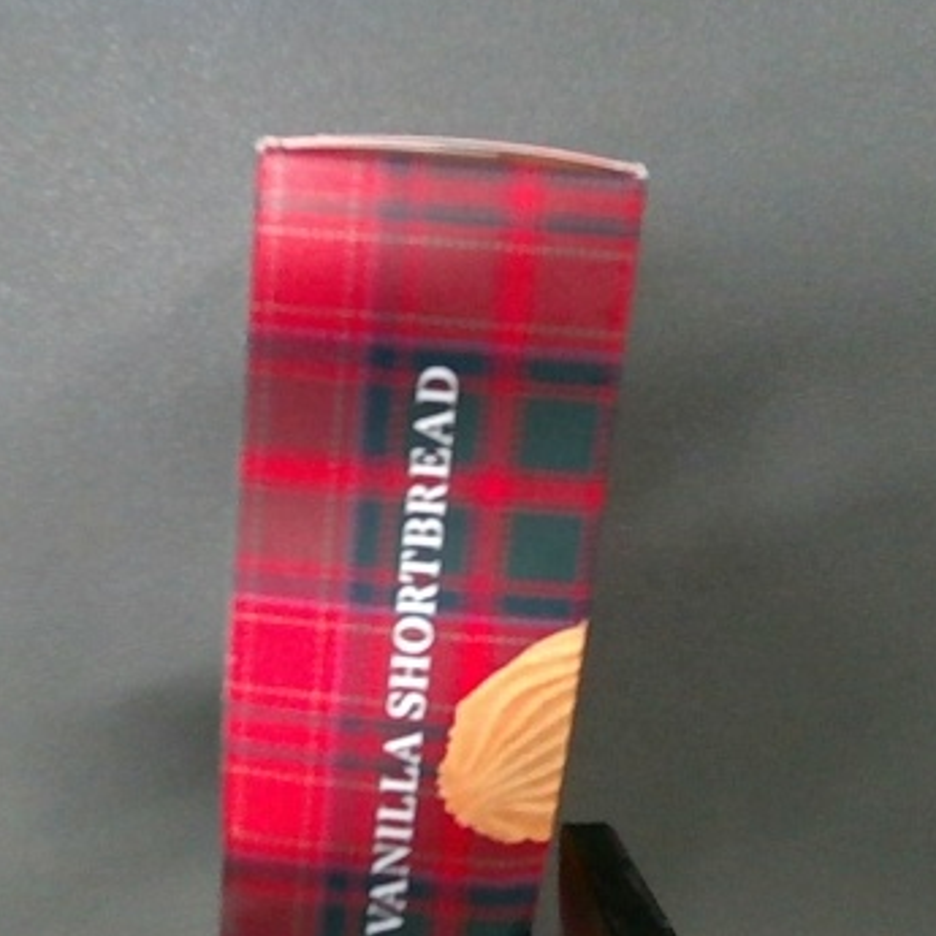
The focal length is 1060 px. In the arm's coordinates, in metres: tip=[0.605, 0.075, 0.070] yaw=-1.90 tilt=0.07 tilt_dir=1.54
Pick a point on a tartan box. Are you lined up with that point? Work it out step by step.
Tartan box: at (424, 619)
Spot straight below the gripper: (244, 834)
Gap right in the picture ≈ 0.027 m
Gap up in the picture ≈ 0.045 m
Picture right, in the arm's axes = (cos(yaw), sin(yaw)) = (cos(-1.90), sin(-1.90)) = (-0.323, -0.946)
Picture up, in the arm's axes = (-sin(yaw), cos(yaw)) = (0.946, -0.323)
Move = gap right · picture right + gap up · picture up = 0.027 · (-0.323, -0.946) + 0.045 · (0.946, -0.323) = (0.034, -0.040) m
Target = tip + move = (0.605, 0.075) + (0.034, -0.040) = (0.639, 0.035) m
Length of the move = √(0.034² + (-0.040)²) = 0.052 m
Lined up (within 0.02 m)? 0.052 ≥ 0.02, so no
